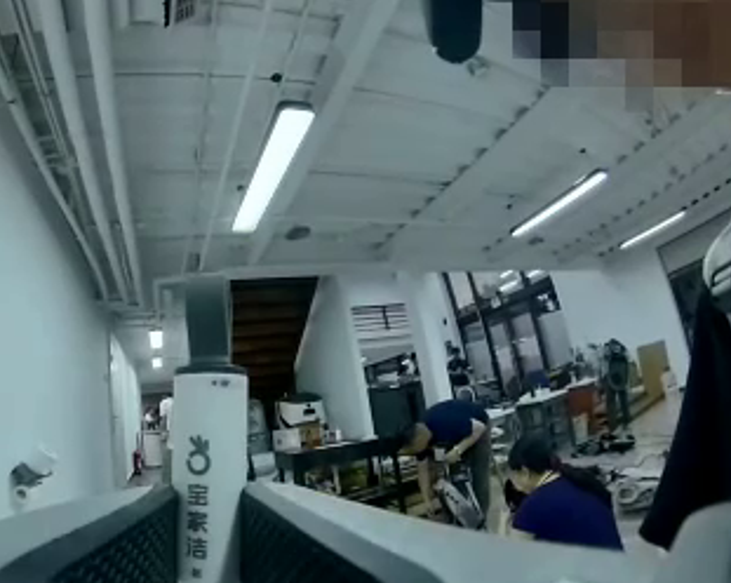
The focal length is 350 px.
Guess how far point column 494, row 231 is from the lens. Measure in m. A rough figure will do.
4.9 m or so.

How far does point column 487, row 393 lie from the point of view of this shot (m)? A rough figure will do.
Maybe 5.3 m.

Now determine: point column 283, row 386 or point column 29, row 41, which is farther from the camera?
Point column 283, row 386, by depth.

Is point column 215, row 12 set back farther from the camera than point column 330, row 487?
nope

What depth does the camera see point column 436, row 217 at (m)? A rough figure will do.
Looks like 4.1 m.

